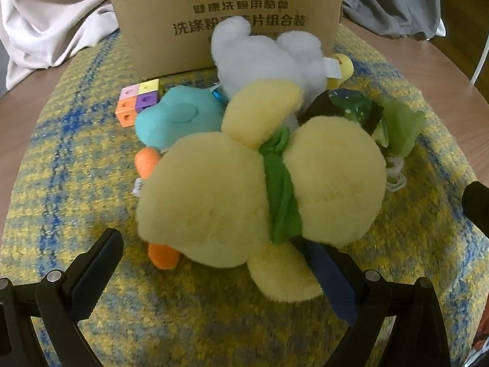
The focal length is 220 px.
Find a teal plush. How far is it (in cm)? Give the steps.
Position in the image: (186, 110)
Endpoints: (135, 129), (218, 101)
Span in pixels = √((218 - 135)² + (129 - 101)²) = 88 px
Real span ≈ 6.8 cm
Depth = focal length × real span / span in pixels = 220 × 6.8 / 88 = 17.0 cm
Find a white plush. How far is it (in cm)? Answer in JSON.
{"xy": [244, 58], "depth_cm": 13.7}
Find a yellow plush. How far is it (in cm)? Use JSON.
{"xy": [202, 204], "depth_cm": 8.3}
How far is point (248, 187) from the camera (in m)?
0.085
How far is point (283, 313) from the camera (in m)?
0.099
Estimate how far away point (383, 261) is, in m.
0.102
